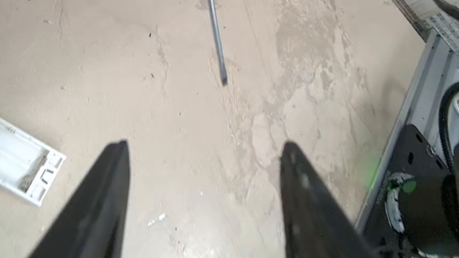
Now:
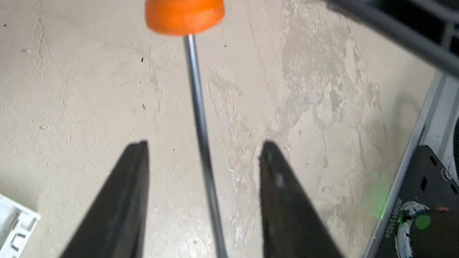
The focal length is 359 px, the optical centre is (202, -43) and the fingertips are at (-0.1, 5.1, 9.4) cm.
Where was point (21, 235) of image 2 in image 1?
[50, 171]
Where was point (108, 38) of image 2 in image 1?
[120, 14]
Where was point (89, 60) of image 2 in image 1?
[103, 32]
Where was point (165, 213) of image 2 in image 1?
[172, 167]
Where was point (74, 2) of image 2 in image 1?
out of view
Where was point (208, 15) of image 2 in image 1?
out of view
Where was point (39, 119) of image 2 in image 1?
[61, 80]
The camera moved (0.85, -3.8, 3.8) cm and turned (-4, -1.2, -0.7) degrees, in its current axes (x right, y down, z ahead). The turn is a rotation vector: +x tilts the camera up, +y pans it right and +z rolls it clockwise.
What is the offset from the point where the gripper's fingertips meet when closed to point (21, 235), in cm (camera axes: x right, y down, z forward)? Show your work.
Match in image 1: (50, 171)
Lens distortion: small
With the camera's turn undone = (50, 171) rotated by (4, 1.2, 0.7) degrees = (62, 135)
Disparity in y = 135 - 235 = -100 px
Pixels from centre = 135 - (-43) = 178 px
Depth = (focal length * move down - pixels from centre * move ahead) / disparity = (359 * (-3.8) - 178 * 3.8) / (-100) = (-1364.2 - 676.4) / (-100) = -2040.6 / (-100) = 20.4 cm
Right of the camera: about -10.3 cm
Down from the camera: about 14.9 cm
Offset = (right, down, depth) - fingertips = (-10.3, 14.9, 20.4) - (-0.1, 5.1, 9.4) = (-10.2, 9.8, 11.0) cm
Between the fingers? no
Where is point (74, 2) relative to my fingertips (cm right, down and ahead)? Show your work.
Match in image 1: out of view, so can't triangulate
Depth by eye: about 30.5 cm
Right of the camera: about -10.8 cm
Down from the camera: about 3.6 cm
Offset = (right, down, depth) - fingertips = (-10.8, 3.6, 30.5) - (-0.1, 5.1, 9.4) = (-10.7, -1.5, 21.1) cm
Between the fingers? no
